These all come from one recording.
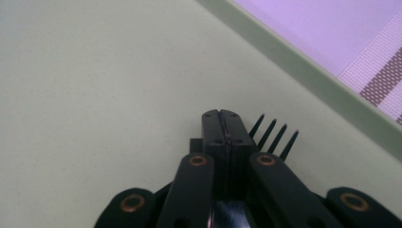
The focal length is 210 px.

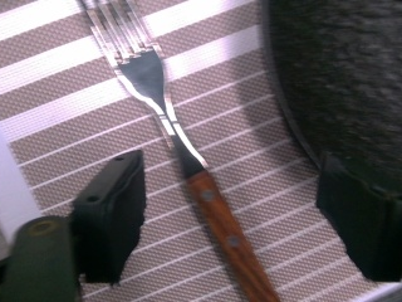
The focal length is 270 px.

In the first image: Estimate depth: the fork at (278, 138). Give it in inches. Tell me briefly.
Around 4.4 in.
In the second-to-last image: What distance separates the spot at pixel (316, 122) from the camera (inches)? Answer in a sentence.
Its depth is about 4.5 in.
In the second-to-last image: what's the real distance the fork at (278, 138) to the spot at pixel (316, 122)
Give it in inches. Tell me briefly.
roughly 0.9 in
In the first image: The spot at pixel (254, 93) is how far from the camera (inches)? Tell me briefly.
Somewhere near 4.8 in.
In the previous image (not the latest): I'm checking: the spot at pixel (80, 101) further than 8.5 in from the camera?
no
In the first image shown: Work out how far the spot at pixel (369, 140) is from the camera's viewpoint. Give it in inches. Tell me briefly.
4.3 in from the camera.
